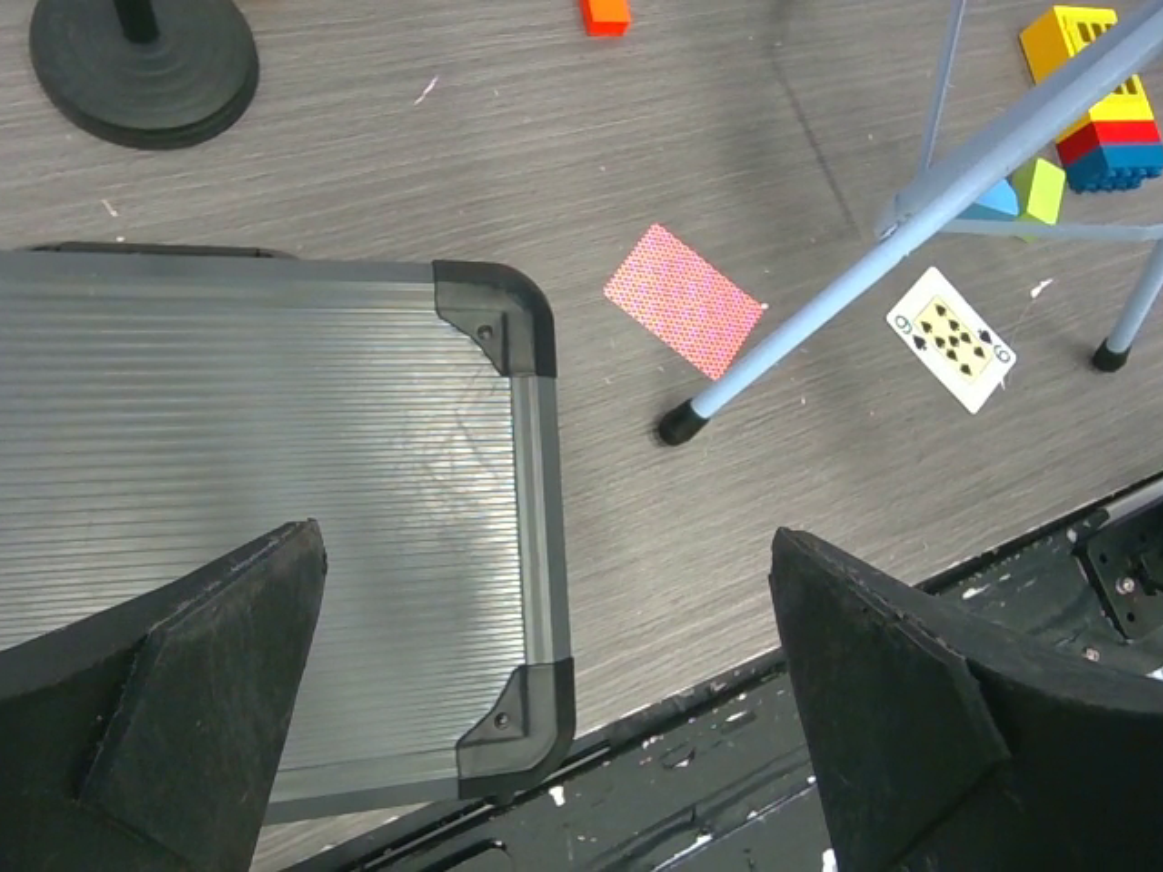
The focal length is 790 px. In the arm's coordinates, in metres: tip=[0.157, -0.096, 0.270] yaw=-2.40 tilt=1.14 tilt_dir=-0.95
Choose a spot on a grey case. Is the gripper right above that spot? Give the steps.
Grey case: at (73, 413)
Spot straight below the gripper: (438, 588)
Gap right in the image ≈ -0.128 m
Gap up in the image ≈ 0.055 m
Image right, in the arm's axes = (cos(yaw), sin(yaw)) = (cos(-2.40), sin(-2.40)) = (-0.737, -0.675)
Image up, in the arm's axes = (-sin(yaw), cos(yaw)) = (0.675, -0.737)
Move = gap right * image right + gap up * image up = -0.128 * (-0.737, -0.675) + 0.055 * (0.675, -0.737) = (0.131, 0.046) m
Target = tip + move = (0.157, -0.096) + (0.131, 0.046) = (0.288, -0.050) m
Distance to move = sqrt(0.131^2 + 0.046^2) = 0.139 m
Lined up (within 0.02 m)? 0.139 >= 0.02, so no
